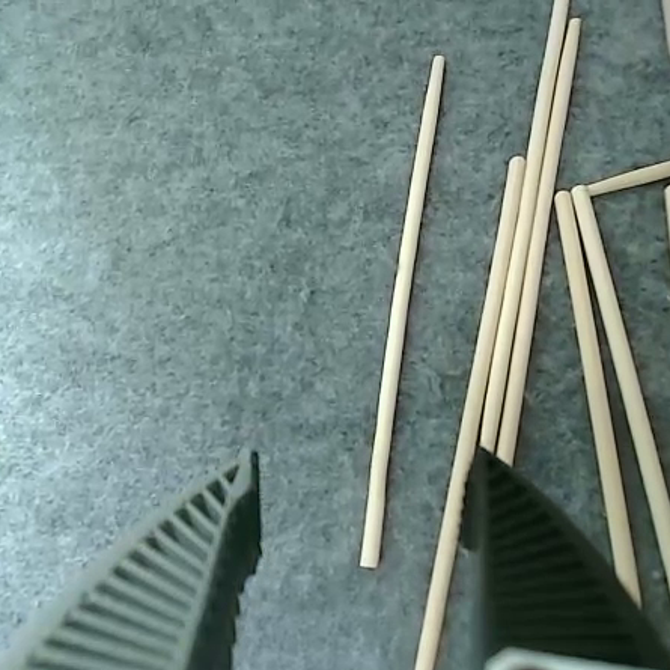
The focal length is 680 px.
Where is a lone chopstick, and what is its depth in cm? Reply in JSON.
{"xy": [399, 300], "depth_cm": 24.1}
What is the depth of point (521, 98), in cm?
25.8
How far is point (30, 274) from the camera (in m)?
0.273
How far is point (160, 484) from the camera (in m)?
0.242
